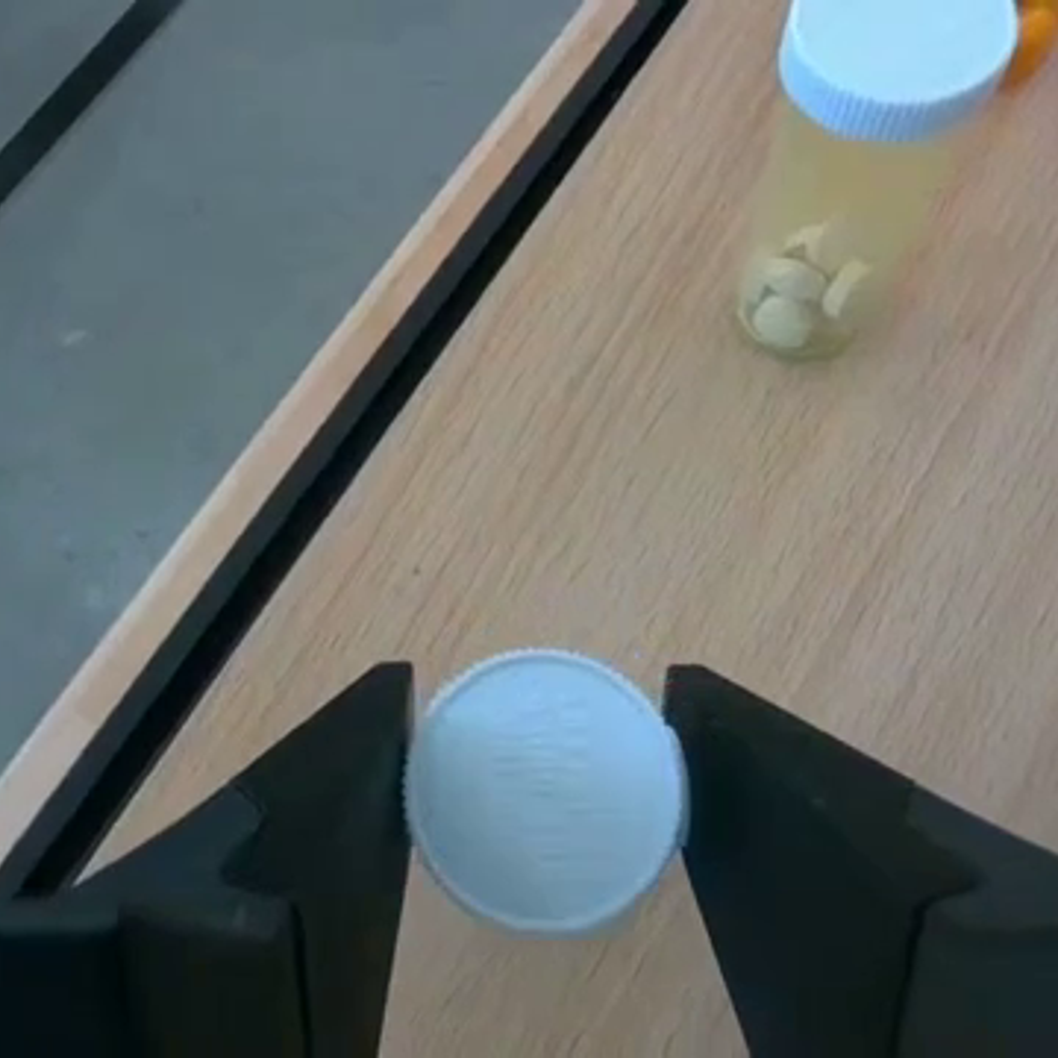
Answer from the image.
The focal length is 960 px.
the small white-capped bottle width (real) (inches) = 1
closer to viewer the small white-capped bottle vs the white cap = small white-capped bottle
